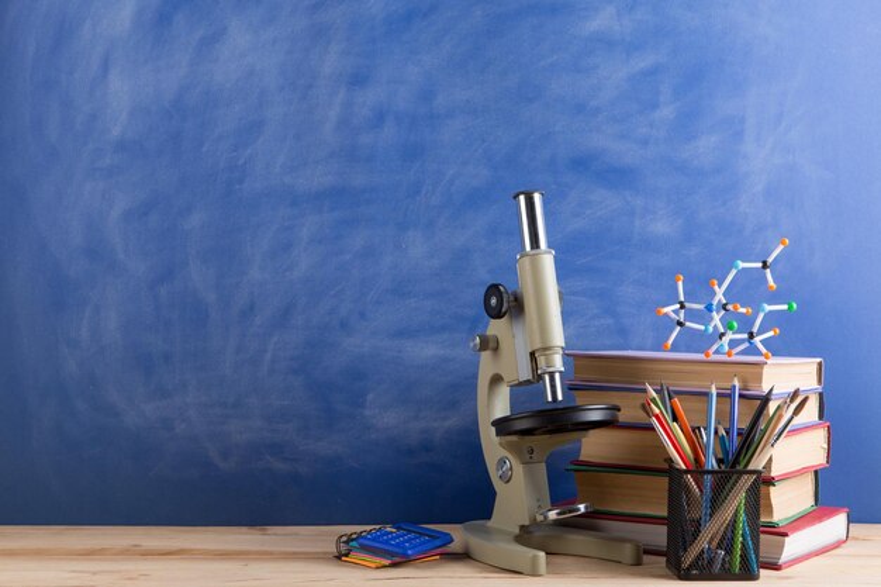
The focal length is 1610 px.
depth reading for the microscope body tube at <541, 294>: 140 cm
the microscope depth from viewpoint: 138 cm
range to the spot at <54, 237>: 160 cm
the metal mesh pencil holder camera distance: 133 cm
